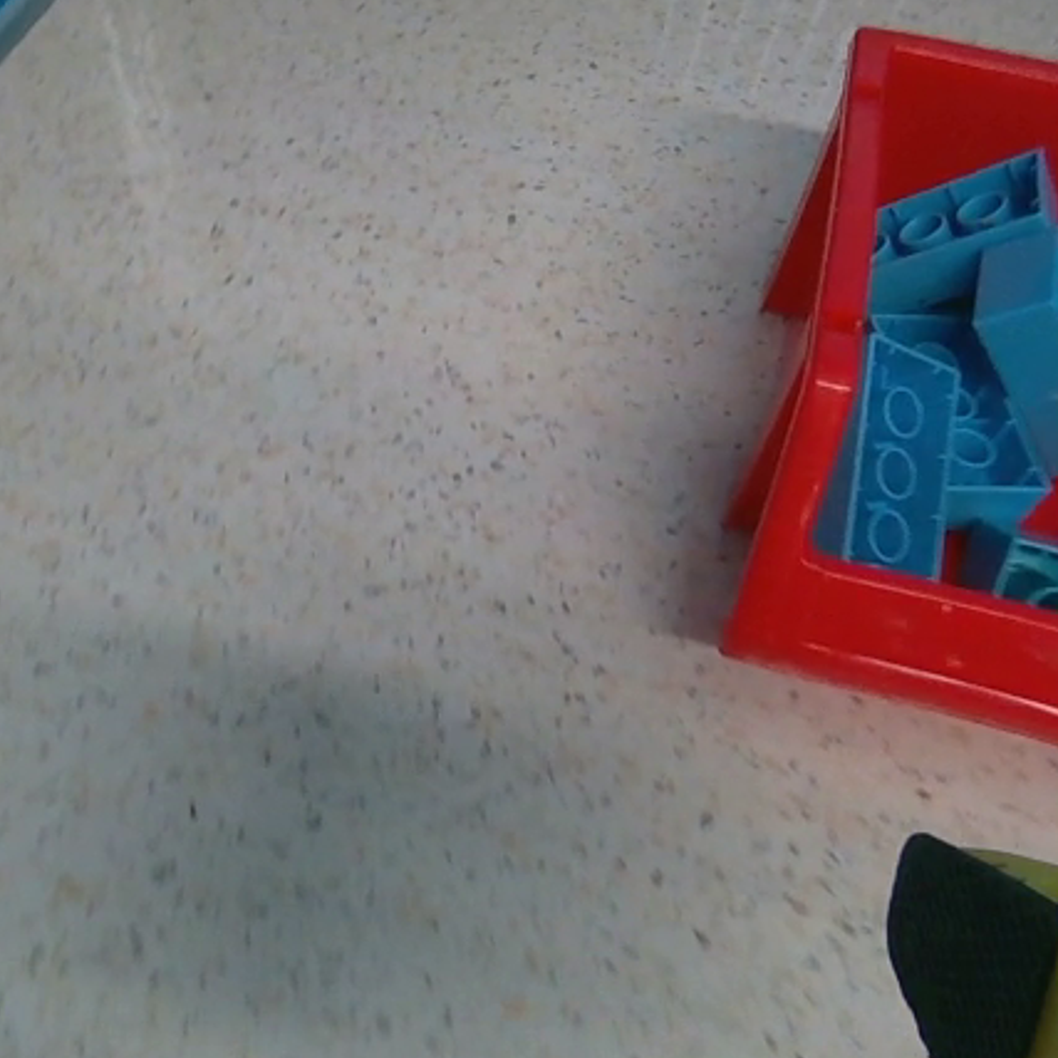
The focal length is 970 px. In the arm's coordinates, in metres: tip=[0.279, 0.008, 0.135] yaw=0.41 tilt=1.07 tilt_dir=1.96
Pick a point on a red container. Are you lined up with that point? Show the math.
Red container: at (930, 110)
Spot straight below the gripper: (414, 1053)
Offset right in the picture ~ 0.142 m
Offset up in the picture ~ 0.233 m
Picture right, in the arm's axes = (cos(yaw), sin(yaw)) = (cos(0.41), sin(0.41)) = (0.917, 0.399)
Picture up, in the arm's axes = (-sin(yaw), cos(yaw)) = (-0.399, 0.917)
Move = offset right * picture right + offset up * picture up = 0.142 * (0.917, 0.399) + 0.233 * (-0.399, 0.917) = (0.037, 0.270) m
Goal = tip + move = (0.279, 0.008) + (0.037, 0.270) = (0.316, 0.278) m
Length of the move = sqrt(0.037**2 + 0.270**2) = 0.273 m
Lined up (within 0.02 m)? 0.273 >= 0.02, so no
